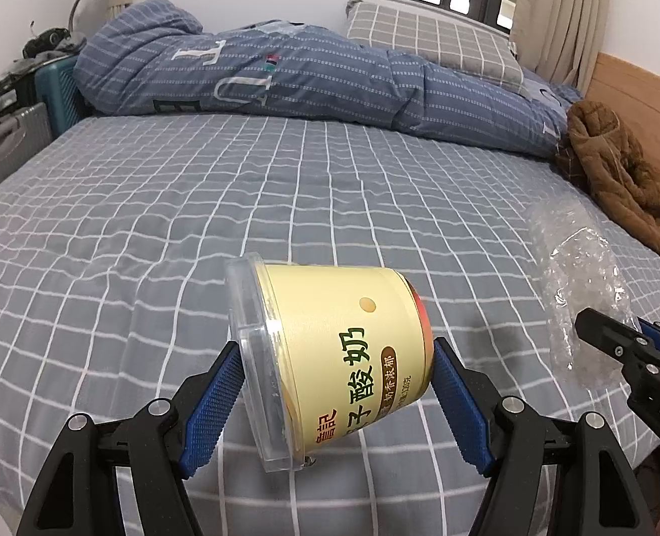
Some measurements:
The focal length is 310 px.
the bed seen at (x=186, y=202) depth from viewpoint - 379 mm
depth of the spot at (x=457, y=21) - 850 mm
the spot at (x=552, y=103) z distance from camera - 801 mm
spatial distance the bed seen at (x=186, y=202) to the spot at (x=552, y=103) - 1221 mm
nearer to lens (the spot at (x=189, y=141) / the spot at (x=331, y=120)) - the spot at (x=189, y=141)
